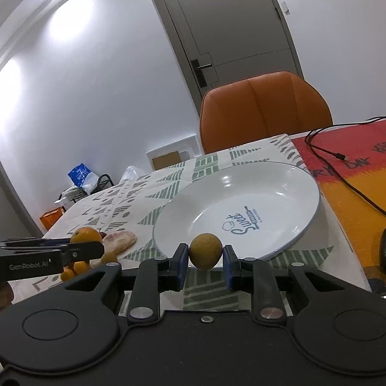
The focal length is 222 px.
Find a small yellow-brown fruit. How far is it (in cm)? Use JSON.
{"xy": [206, 251], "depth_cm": 13.2}
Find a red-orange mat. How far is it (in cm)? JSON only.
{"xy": [378, 166], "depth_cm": 27.9}
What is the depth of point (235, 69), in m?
1.46
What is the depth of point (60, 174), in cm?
199.1
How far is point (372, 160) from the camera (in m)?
0.30
